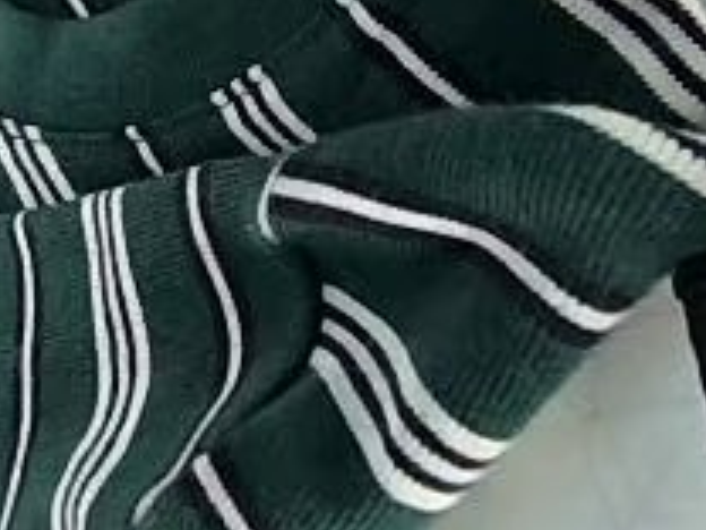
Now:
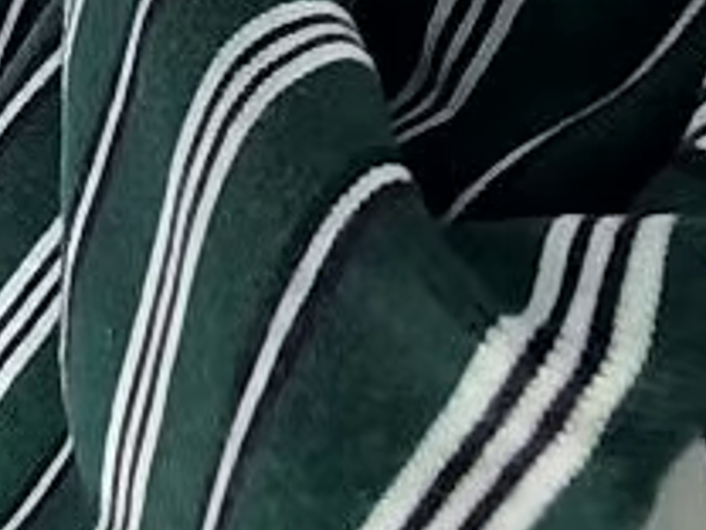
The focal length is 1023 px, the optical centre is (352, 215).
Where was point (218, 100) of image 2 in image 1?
moved
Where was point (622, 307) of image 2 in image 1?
moved
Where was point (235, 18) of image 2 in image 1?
moved
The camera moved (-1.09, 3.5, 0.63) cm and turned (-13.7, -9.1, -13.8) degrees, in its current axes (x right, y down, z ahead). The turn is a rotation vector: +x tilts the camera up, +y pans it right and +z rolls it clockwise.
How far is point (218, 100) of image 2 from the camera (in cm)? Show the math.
Match in image 1: it moved, so can't triangulate
Depth by eye ~ 10.9 cm
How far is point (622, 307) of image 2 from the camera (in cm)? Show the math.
Match in image 1: it moved, so can't triangulate
Depth by eye ~ 7.7 cm
